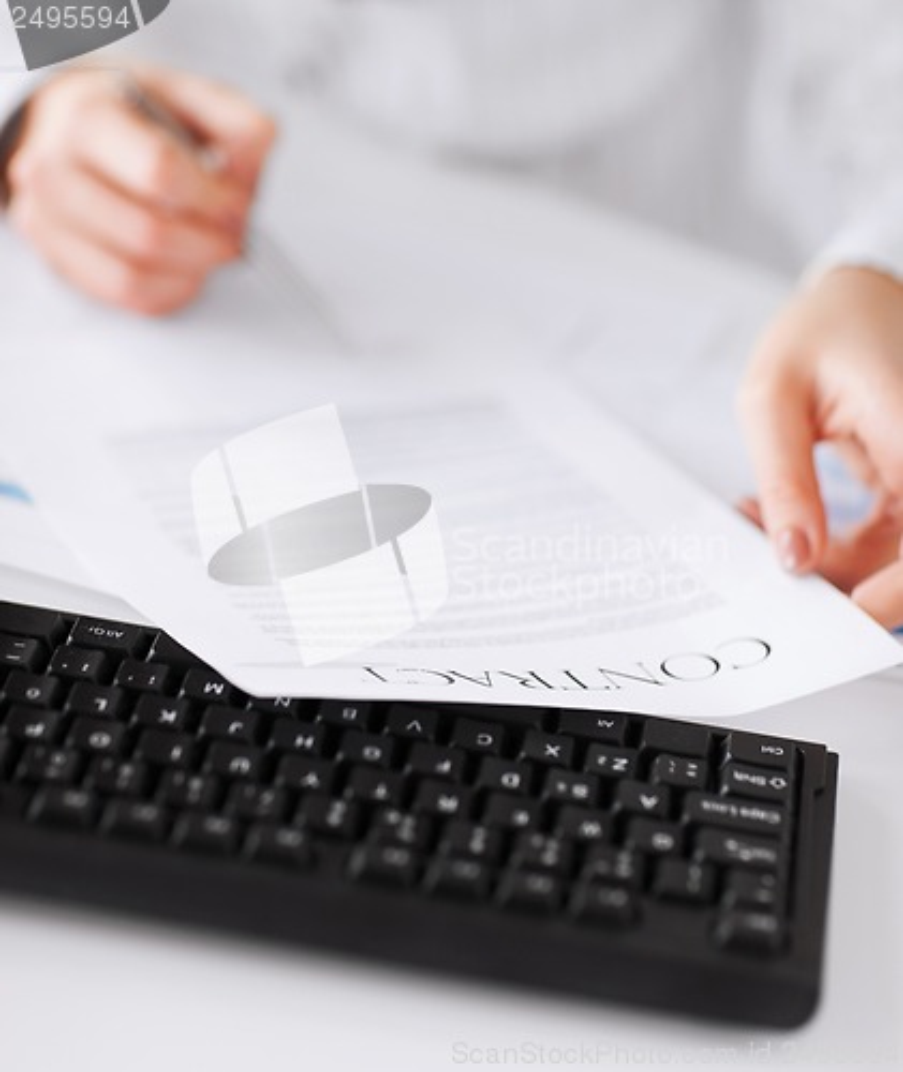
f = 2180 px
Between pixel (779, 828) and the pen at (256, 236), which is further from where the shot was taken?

the pen at (256, 236)

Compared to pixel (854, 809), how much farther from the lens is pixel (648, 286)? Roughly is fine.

about 0.25m

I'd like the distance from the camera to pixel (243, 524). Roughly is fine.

about 0.60m

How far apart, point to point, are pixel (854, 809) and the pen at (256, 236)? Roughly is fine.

about 0.34m

